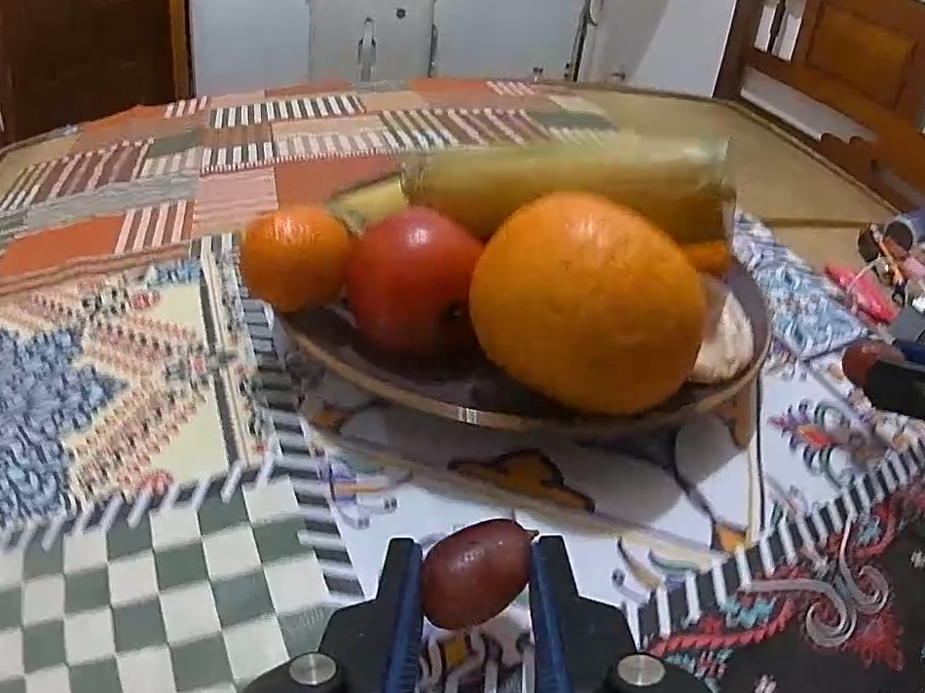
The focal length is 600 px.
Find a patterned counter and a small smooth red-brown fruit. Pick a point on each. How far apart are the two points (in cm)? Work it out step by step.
Patterned counter: pixel (20, 615), depth ~ 12.2 cm
Small smooth red-brown fruit: pixel (476, 574), depth ~ 11.2 cm
Offset across the image ~ 12.9 cm
Depth offset = 12.2 - 11.2 = 1.0 cm
Distance = sqrt(offset across the image**2 + depth offset**2) = sqrt(12.9**2 + 1.0**2) = 12.9 cm
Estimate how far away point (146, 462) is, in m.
0.169
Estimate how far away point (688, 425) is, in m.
0.201
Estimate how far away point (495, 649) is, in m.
0.136
